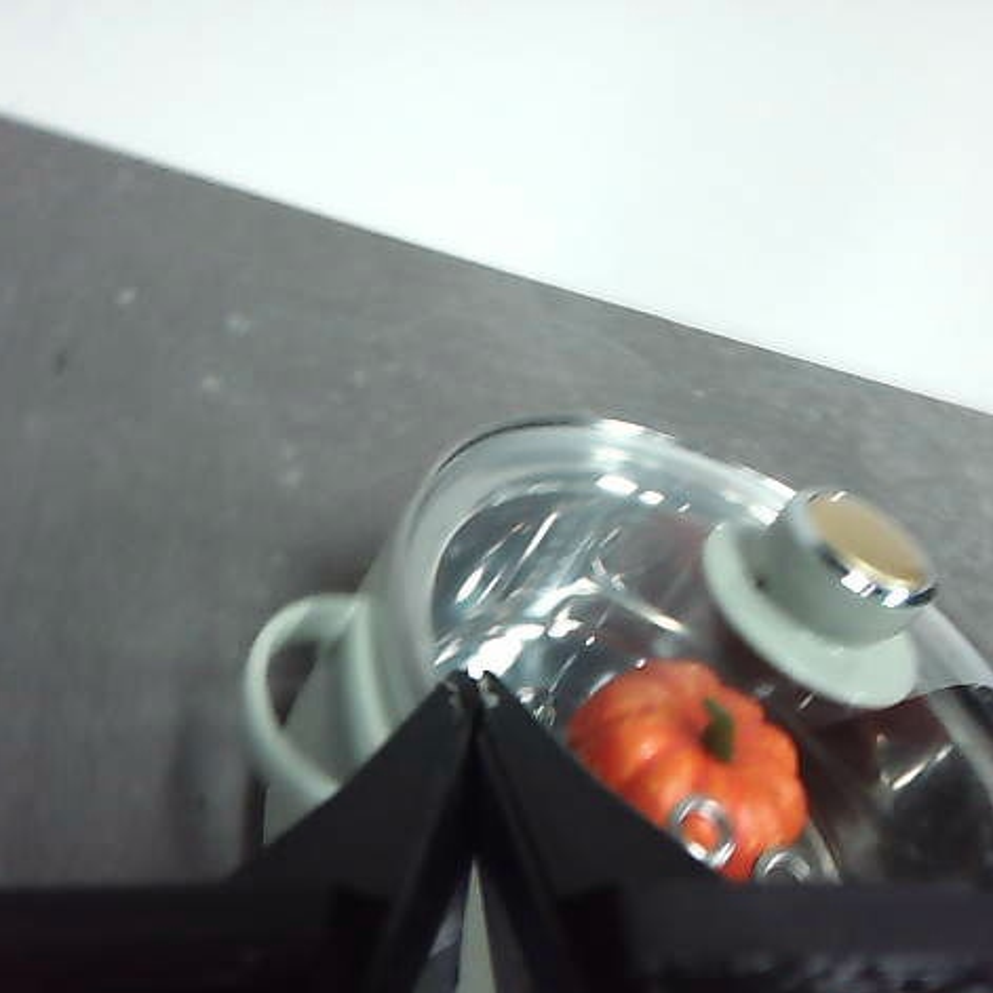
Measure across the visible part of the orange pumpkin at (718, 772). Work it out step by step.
True span ≈ 8.1 cm
Endpoints: (605, 686), (802, 836)
Apparent span = sqrt((802 - 605)^2 + (836 - 686)^2) = 248 px
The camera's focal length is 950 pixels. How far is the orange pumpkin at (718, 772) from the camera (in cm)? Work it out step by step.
Distance = focal length * true span / apparent span = 950 * 8.1 / 248 = 31.0 cm
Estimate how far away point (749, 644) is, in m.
0.262
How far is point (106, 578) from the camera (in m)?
0.400
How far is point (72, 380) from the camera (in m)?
0.487
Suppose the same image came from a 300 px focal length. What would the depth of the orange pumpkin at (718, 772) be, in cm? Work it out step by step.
Distance = focal length * true span / apparent span = 300 * 8.1 / 248 = 9.8 cm
